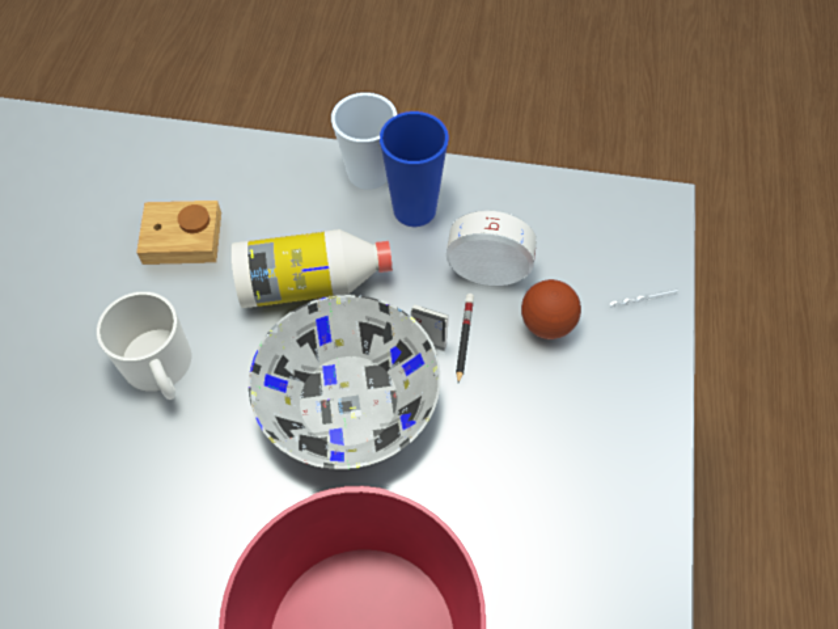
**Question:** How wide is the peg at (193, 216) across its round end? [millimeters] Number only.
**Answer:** 32

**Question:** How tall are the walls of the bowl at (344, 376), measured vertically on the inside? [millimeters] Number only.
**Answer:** 47

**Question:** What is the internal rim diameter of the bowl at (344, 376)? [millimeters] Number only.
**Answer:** 164

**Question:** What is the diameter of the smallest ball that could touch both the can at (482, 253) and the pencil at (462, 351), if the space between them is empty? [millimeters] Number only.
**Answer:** 14

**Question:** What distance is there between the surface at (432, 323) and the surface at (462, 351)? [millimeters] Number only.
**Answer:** 51

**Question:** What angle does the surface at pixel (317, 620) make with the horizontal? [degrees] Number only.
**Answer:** 0

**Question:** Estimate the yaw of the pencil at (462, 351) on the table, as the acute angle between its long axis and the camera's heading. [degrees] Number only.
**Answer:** 9

